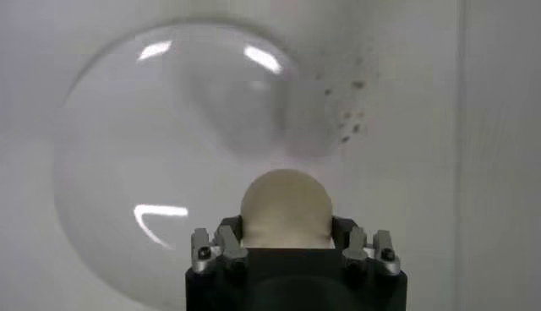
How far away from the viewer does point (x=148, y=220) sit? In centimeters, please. 32.2cm.
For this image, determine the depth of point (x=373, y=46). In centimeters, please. Roughly 35.7cm from the viewpoint.
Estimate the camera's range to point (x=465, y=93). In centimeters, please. It's roughly 37.6cm from the lens.
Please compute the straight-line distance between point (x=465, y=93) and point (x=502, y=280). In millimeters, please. About 278mm.
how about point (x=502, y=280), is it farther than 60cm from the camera No.
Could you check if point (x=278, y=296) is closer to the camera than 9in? Yes.
